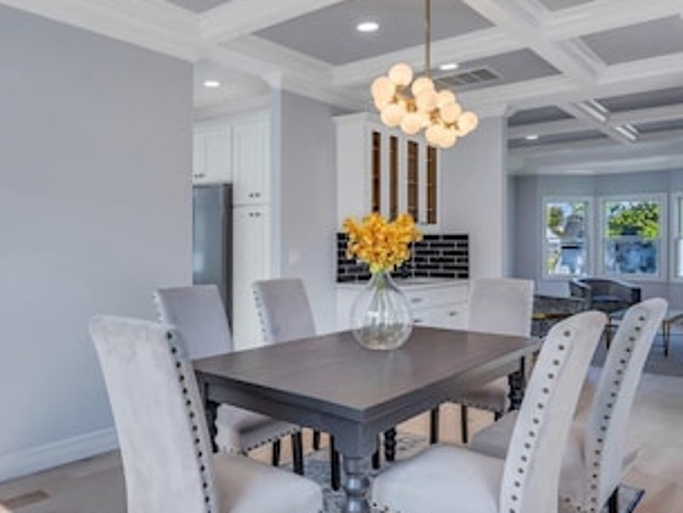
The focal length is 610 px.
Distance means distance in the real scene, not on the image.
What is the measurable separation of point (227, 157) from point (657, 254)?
23.3 feet

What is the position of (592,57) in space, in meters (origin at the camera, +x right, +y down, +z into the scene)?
(1.75, -1.43, 4.58)

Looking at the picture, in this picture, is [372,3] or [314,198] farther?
[314,198]

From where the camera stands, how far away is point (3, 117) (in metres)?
2.88

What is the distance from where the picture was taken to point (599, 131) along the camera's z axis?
7.23 m

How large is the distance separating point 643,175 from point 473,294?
23.4 feet

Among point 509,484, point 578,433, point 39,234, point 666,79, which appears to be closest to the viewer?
point 509,484

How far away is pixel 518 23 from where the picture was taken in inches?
143

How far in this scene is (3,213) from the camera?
2.89 meters

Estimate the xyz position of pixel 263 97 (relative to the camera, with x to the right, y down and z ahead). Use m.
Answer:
(-0.71, -1.38, 5.21)

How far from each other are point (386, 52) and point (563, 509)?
3.13 m

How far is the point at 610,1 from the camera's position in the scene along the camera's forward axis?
3.63 metres

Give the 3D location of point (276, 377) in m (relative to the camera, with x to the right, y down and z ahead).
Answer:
(-0.24, 0.43, 2.13)

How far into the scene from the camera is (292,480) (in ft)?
6.40

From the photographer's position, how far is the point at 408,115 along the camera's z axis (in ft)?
8.97

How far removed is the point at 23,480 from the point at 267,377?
174 centimetres

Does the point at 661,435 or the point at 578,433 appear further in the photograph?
the point at 661,435

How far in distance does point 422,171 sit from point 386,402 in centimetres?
409

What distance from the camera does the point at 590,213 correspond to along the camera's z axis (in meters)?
10.1

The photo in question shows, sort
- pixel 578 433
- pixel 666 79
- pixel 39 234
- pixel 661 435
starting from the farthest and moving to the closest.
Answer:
pixel 666 79 > pixel 661 435 > pixel 39 234 > pixel 578 433

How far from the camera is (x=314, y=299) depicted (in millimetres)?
5036

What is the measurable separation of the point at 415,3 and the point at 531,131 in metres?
4.05

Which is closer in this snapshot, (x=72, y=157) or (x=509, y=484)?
(x=509, y=484)
